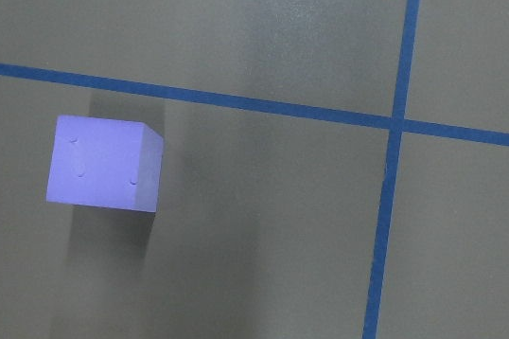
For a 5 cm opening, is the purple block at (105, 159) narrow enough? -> No
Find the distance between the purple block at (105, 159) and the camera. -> 0.297 m
